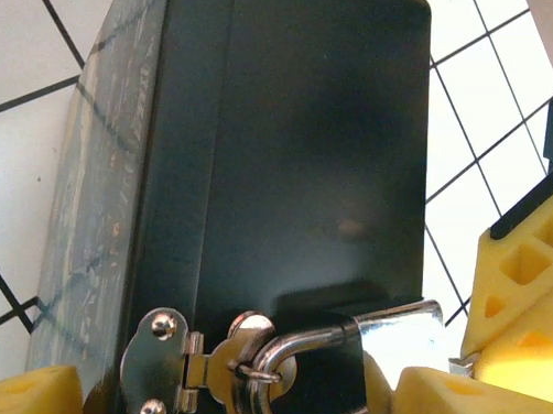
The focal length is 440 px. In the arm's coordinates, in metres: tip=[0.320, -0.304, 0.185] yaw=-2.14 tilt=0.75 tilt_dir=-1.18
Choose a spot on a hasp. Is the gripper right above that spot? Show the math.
Hasp: pixel (201, 369)
Going straight down, the gripper lands at: (239, 387)
Gap right in the image ≈ -0.011 m
Gap up in the image ≈ 0.006 m
Image right, in the arm's axes = (cos(yaw), sin(yaw)) = (cos(-2.14), sin(-2.14)) = (-0.539, -0.842)
Image up, in the arm's axes = (-sin(yaw), cos(yaw)) = (0.842, -0.539)
Move = gap right × image right + gap up × image up = -0.011 × (-0.539, -0.842) + 0.006 × (0.842, -0.539) = (0.011, 0.006) m
New position = tip + move = (0.320, -0.304) + (0.011, 0.006) = (0.331, -0.298) m
Length of the move = √(0.011² + 0.006²) = 0.013 m
Lined up (within 0.02 m)? 0.013 < 0.02, so yes
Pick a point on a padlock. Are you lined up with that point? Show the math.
Padlock: pixel (385, 365)
Going straight down, the gripper lands at: (239, 387)
Gap right in the image ≈ 0.030 m
Gap up in the image ≈ 0.005 m
Image right, in the arm's axes = (cos(yaw), sin(yaw)) = (cos(-2.14), sin(-2.14)) = (-0.539, -0.842)
Image up, in the arm's axes = (-sin(yaw), cos(yaw)) = (0.842, -0.539)
Move = gap right × image right + gap up × image up = 0.030 × (-0.539, -0.842) + 0.005 × (0.842, -0.539) = (-0.012, -0.028) m
New position = tip + move = (0.320, -0.304) + (-0.012, -0.028) = (0.308, -0.332) m
Length of the move = √((-0.012)² + (-0.028)²) = 0.030 m
Lined up (within 0.02 m)? 0.030 ≥ 0.02, so no
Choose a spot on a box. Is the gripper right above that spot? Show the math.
Box: pixel (324, 127)
Going straight down, the gripper lands at: (239, 387)
Gap right in the image ≈ 0.023 m
Gap up in the image ≈ 0.062 m
Image right, in the arm's axes = (cos(yaw), sin(yaw)) = (cos(-2.14), sin(-2.14)) = (-0.539, -0.842)
Image up, in the arm's axes = (-sin(yaw), cos(yaw)) = (0.842, -0.539)
Move = gap right × image right + gap up × image up = 0.023 × (-0.539, -0.842) + 0.062 × (0.842, -0.539) = (0.040, -0.053) m
New position = tip + move = (0.320, -0.304) + (0.040, -0.053) = (0.360, -0.357) m
Length of the move = √(0.040² + (-0.053)²) = 0.066 m
Lined up (within 0.02 m)? 0.066 ≥ 0.02, so no
